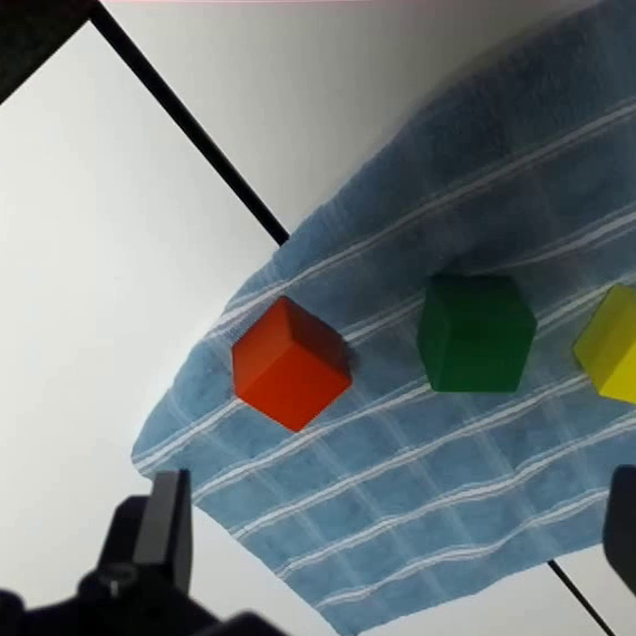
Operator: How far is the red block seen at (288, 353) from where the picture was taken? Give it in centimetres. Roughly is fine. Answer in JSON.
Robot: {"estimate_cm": 42}
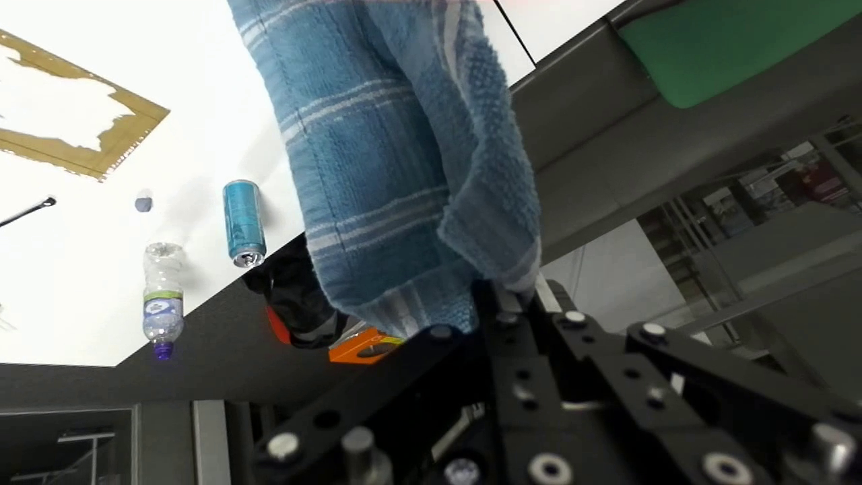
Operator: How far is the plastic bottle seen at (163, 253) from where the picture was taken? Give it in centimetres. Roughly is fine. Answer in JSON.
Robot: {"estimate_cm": 99}
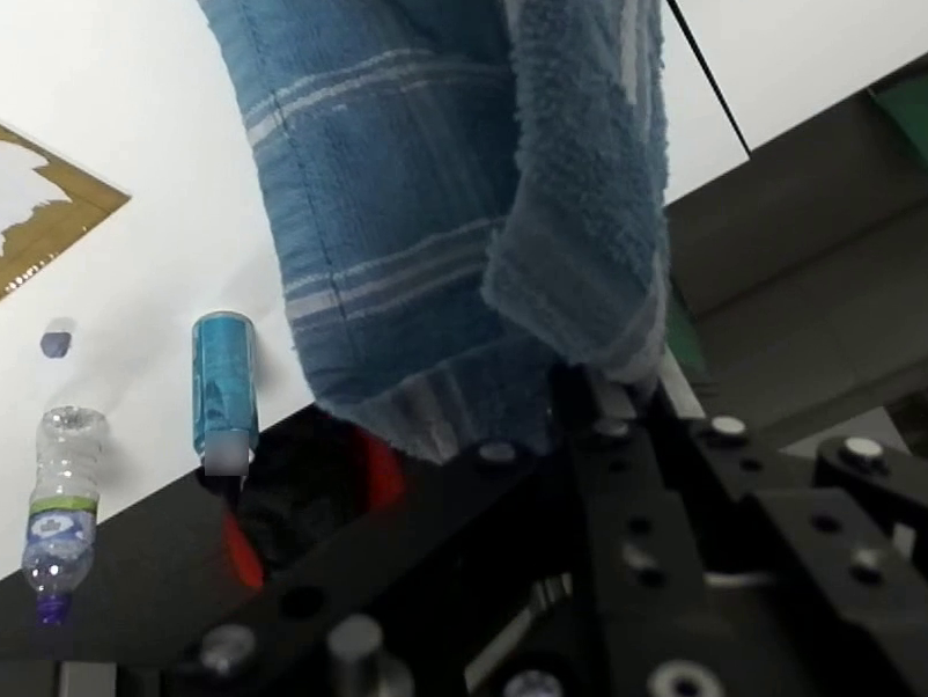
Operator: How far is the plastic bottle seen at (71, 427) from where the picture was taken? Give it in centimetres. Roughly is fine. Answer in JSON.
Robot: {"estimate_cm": 97}
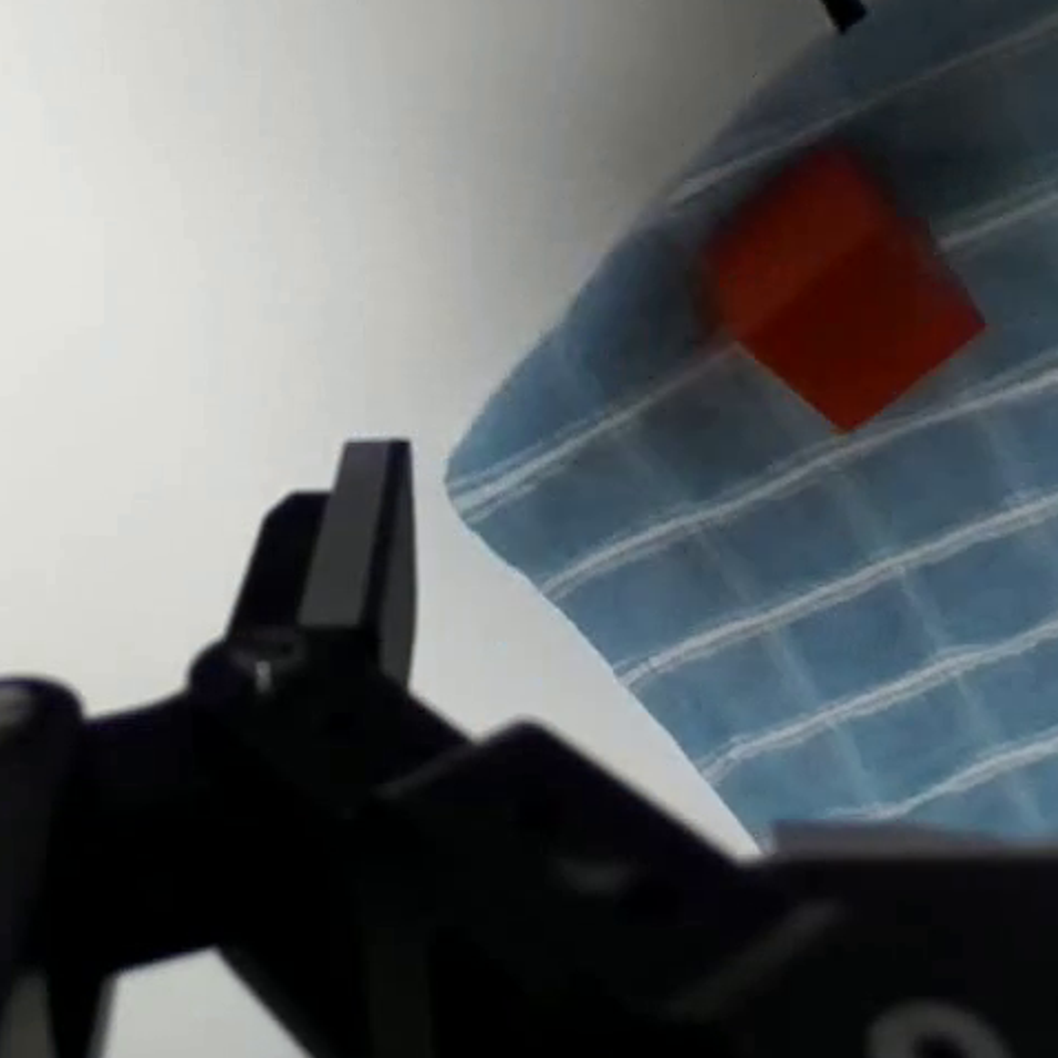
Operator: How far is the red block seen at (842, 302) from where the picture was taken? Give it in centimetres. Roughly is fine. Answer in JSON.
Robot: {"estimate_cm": 40}
